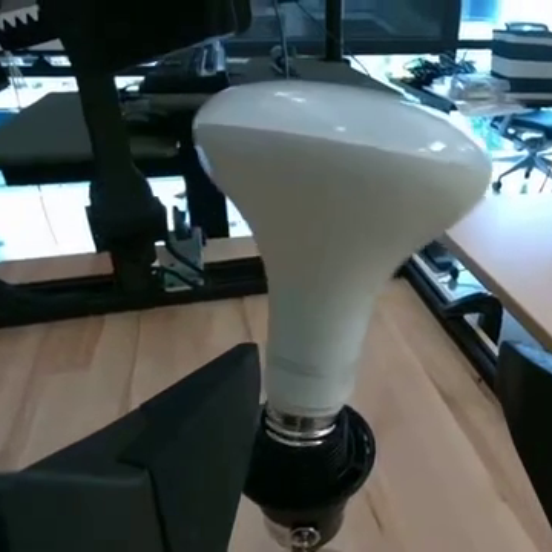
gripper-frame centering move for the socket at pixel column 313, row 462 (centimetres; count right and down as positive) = [-2, 7]
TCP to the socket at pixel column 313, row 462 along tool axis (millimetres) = 45
